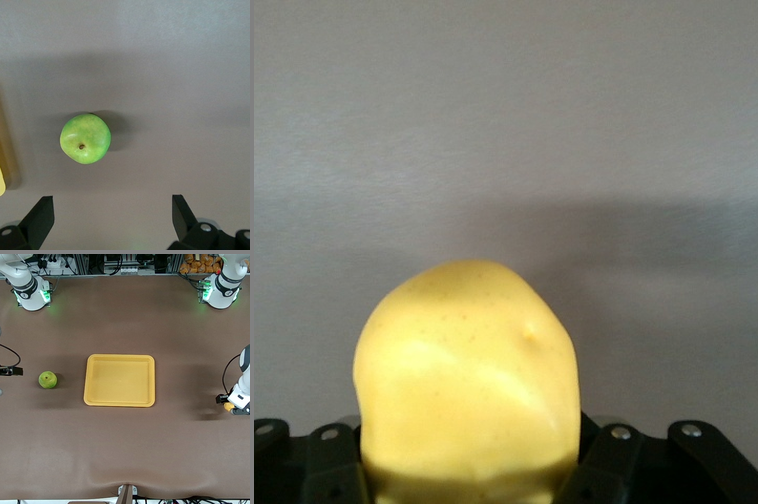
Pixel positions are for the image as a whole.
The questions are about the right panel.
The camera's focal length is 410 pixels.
the spot at pixel x=297, y=243 distance from viewpoint: 18.7 cm.
the spot at pixel x=294, y=219 depth value: 18.6 cm.
the potato at x=467, y=382 camera range: 10.1 cm.
farther object (the spot at pixel x=401, y=420 | the spot at pixel x=474, y=207): The spot at pixel x=474, y=207.
the spot at pixel x=294, y=219 / the potato at x=467, y=382 distance: 13.1 cm.
farther of the spot at pixel x=726, y=214 and the spot at pixel x=474, y=361: The spot at pixel x=726, y=214.
